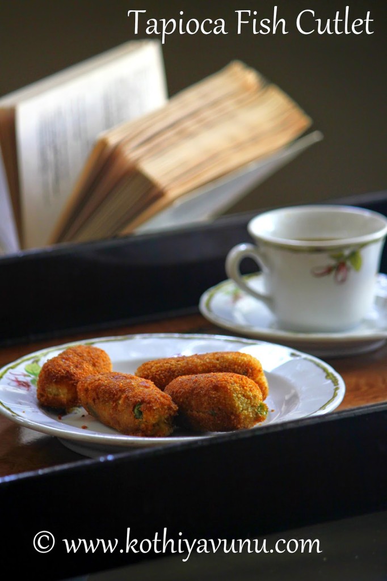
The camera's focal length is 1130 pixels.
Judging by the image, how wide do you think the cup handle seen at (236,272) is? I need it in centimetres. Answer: 2.4 centimetres
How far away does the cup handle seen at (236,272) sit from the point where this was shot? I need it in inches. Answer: 27.5 inches
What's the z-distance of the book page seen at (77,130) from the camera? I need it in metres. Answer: 0.784 metres
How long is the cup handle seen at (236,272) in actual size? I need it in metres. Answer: 0.044 metres
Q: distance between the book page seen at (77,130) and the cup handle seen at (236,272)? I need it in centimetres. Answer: 17.0 centimetres
